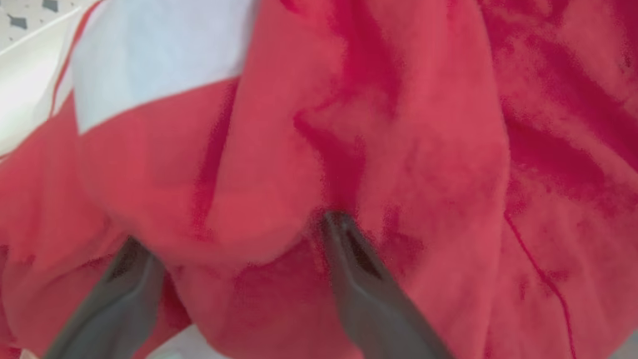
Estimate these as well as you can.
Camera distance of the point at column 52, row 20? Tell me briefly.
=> Maybe 5.5 inches.
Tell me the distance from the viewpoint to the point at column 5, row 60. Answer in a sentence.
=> It's roughly 5.5 inches from the lens.
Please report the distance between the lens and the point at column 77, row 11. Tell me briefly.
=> Roughly 5.7 inches from the viewpoint.
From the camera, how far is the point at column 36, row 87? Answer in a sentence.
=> The point at column 36, row 87 sits about 5.9 inches away.
